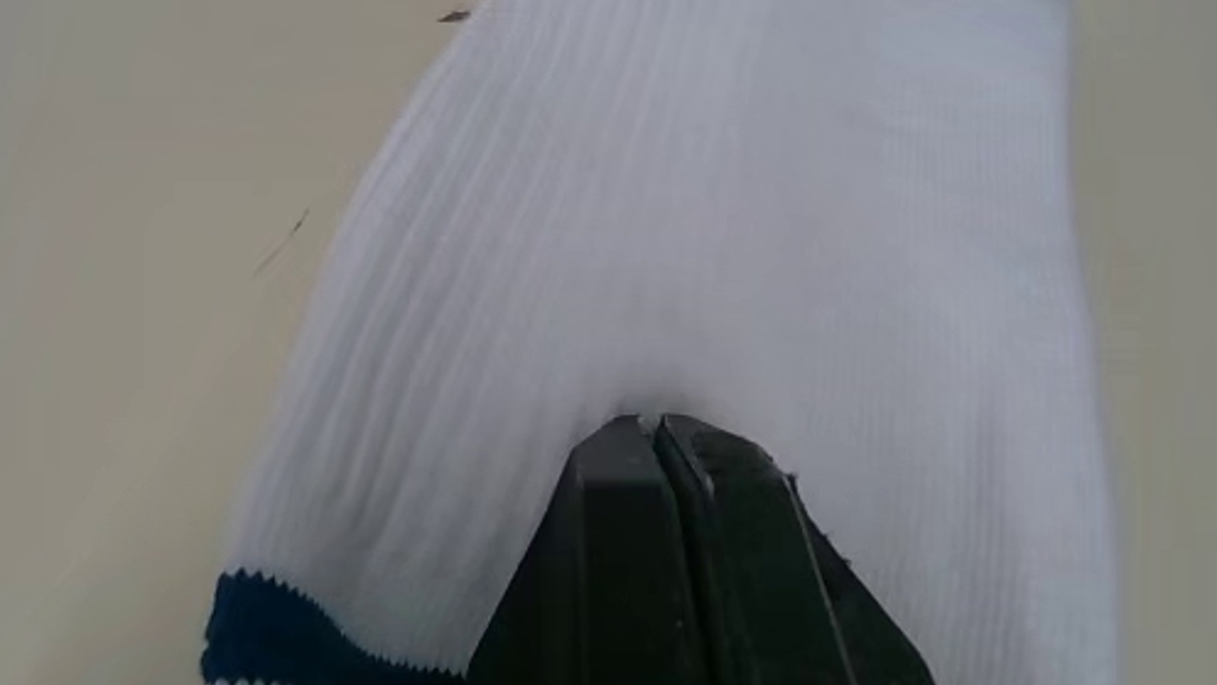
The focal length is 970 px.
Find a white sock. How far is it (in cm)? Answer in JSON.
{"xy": [727, 170], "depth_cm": 11.3}
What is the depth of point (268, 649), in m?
0.08
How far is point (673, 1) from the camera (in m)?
0.13
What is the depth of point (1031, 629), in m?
0.09
